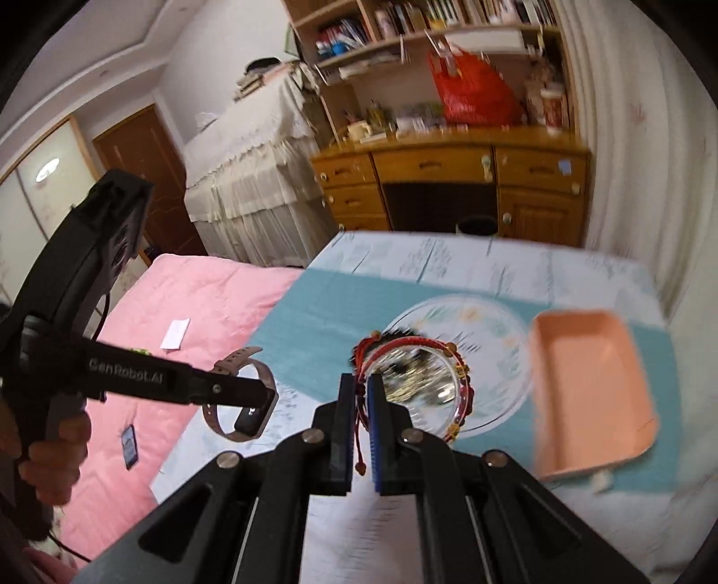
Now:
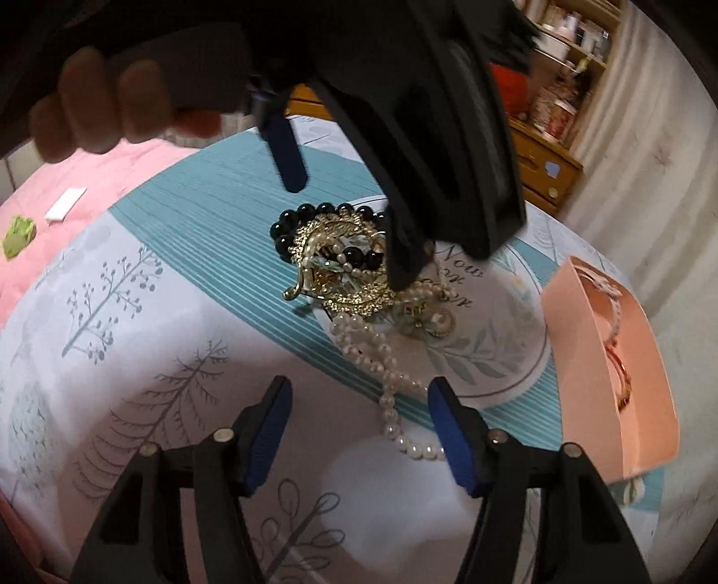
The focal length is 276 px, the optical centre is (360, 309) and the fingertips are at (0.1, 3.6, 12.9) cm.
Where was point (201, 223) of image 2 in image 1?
[310, 363]
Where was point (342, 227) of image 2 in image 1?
[384, 353]
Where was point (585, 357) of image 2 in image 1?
[551, 389]
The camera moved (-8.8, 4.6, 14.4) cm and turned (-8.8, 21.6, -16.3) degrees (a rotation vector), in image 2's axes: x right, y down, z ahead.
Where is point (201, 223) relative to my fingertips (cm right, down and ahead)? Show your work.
Same point in image 1: (310, 363)
Lens distortion: too large to triangulate
Depth ~ 18.7 cm
Right of the camera ~ -12.8 cm
Down from the camera ~ -6.9 cm
From the fingertips = (right, down, depth) - fingertips = (-12.8, -6.9, 18.7) - (0.1, 3.6, 12.9) = (-12.9, -10.5, 5.8) cm
Would the fingertips close on that exact spot? no
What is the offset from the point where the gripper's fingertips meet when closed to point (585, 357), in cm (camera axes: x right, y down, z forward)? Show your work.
Same point in image 1: (551, 389)
Lens distortion: too large to triangulate
Depth ~ 13.2 cm
Right of the camera ~ 14.6 cm
Down from the camera ~ 3.1 cm
From the fingertips = (right, down, depth) - fingertips = (14.6, 3.1, 13.2) - (0.1, 3.6, 12.9) = (14.5, -0.5, 0.3) cm
Would the fingertips close on that exact spot? no
